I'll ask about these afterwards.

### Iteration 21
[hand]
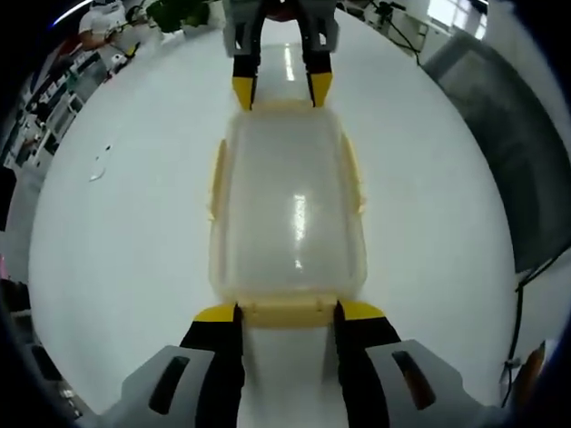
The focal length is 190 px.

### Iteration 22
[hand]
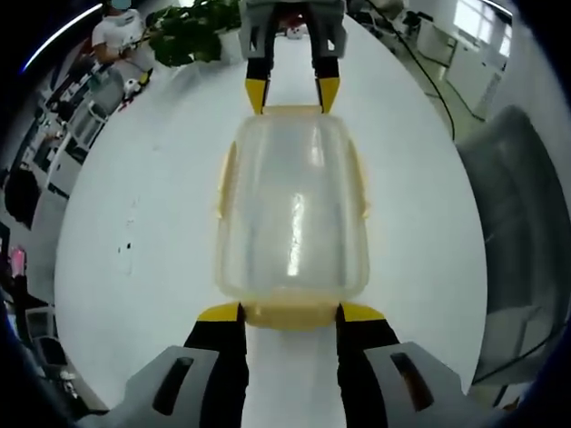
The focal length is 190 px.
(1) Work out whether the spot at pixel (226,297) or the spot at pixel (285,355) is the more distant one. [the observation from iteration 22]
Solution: The spot at pixel (226,297).
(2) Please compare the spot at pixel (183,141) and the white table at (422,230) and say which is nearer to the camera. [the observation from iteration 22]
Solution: The white table at (422,230).

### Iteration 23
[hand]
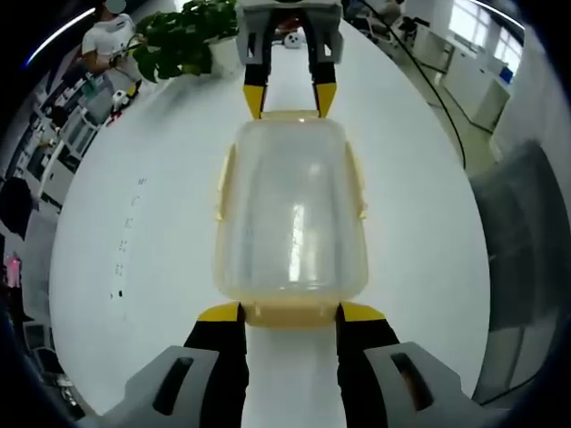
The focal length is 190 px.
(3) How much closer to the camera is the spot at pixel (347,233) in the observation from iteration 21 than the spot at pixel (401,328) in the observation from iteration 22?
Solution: 29 mm.
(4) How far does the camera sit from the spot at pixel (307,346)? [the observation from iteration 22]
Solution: 177 mm.
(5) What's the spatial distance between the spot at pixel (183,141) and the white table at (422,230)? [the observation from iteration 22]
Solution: 427 mm.
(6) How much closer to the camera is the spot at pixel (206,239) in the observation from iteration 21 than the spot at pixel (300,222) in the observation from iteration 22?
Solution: 56 mm.
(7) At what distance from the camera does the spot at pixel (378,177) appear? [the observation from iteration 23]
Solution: 241 mm.
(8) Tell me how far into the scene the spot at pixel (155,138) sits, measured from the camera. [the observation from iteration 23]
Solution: 337 mm.
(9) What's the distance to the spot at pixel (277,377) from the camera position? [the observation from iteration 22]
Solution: 165 mm.
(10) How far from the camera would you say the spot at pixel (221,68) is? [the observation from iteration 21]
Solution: 238 mm.
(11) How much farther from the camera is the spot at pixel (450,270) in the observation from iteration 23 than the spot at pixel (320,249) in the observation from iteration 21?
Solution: 42 mm.
